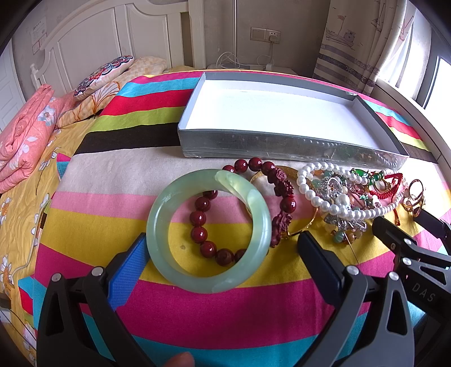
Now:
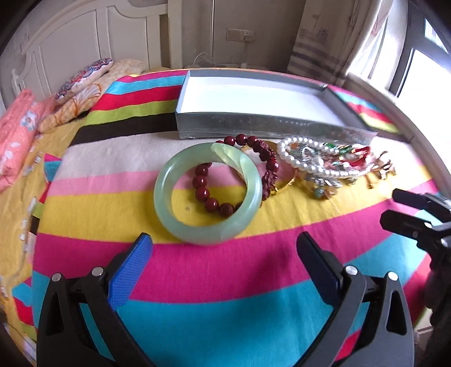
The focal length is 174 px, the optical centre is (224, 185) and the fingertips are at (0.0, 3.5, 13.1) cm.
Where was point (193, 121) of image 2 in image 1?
[198, 139]
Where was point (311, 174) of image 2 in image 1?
[333, 216]
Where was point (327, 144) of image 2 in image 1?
[356, 170]
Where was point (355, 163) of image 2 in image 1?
[385, 194]
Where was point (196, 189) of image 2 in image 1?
[193, 228]
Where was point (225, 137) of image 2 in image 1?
[237, 160]
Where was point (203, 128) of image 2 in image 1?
[210, 147]
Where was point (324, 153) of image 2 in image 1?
[352, 183]
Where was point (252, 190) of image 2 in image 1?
[258, 239]
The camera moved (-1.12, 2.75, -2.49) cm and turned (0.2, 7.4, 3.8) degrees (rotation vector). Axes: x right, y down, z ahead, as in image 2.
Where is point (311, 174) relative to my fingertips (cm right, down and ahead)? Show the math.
In image 1: (333, 216)
Lens distortion: too large to triangulate
Depth by eye ≈ 14.5 cm
Right of the camera ≈ 7.9 cm
Down from the camera ≈ -1.1 cm
Offset = (right, down, depth) − fingertips = (7.9, -1.1, 14.5) − (0.0, 3.5, 13.1) = (7.9, -4.6, 1.4) cm
Between the fingers? no
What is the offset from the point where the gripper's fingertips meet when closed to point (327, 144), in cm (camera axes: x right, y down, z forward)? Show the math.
In image 1: (356, 170)
Lens distortion: too large to triangulate
Depth by eye ≈ 18.5 cm
Right of the camera ≈ 12.8 cm
Down from the camera ≈ -5.2 cm
Offset = (right, down, depth) − fingertips = (12.8, -5.2, 18.5) − (0.0, 3.5, 13.1) = (12.8, -8.7, 5.4) cm
Between the fingers? no
